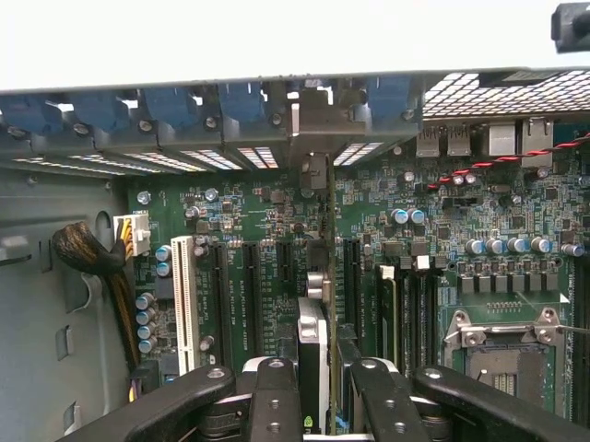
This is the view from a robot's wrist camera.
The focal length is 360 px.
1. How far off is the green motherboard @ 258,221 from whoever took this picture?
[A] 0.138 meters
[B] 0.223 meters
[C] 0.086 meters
B
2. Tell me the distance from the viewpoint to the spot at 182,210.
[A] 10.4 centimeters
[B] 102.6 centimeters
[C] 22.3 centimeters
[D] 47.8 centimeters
C
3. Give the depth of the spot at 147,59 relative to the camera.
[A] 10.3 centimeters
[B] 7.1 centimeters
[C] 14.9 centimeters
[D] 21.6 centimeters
B
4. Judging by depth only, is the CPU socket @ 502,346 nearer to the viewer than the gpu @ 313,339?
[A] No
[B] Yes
A
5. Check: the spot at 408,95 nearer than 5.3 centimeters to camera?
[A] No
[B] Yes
A
